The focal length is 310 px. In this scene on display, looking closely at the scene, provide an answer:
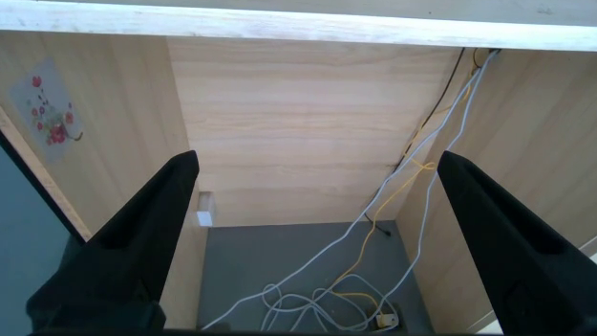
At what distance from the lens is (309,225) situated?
48.63 inches

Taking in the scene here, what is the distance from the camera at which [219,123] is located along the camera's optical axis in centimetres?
86.4

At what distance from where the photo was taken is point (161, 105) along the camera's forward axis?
25.95 inches

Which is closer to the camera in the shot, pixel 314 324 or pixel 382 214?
pixel 314 324

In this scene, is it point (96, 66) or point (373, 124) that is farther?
point (373, 124)

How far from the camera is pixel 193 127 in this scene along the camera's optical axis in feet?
2.83

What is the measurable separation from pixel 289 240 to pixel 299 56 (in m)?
0.68

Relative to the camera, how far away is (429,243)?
3.435ft

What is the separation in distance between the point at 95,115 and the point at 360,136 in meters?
0.73

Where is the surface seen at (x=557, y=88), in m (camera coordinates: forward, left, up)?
(0.630, -0.506, 0.155)

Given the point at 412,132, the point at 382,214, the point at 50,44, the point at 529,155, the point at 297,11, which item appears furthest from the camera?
the point at 382,214

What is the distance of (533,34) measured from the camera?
21.9 cm

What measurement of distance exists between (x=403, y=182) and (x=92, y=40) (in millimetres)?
982

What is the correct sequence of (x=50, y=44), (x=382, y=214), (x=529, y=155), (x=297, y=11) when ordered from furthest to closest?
(x=382, y=214) → (x=529, y=155) → (x=50, y=44) → (x=297, y=11)

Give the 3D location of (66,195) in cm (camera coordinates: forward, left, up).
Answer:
(30.9, 22.3, -2.7)

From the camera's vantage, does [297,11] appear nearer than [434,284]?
Yes

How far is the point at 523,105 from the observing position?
0.70 metres

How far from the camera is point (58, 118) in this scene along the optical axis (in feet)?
1.00

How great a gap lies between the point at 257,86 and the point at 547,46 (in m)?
0.65

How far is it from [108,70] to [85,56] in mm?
60

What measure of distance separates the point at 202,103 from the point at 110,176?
0.44m

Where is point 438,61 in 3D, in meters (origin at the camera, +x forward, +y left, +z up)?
(0.822, -0.359, 0.269)

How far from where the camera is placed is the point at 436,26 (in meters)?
0.21
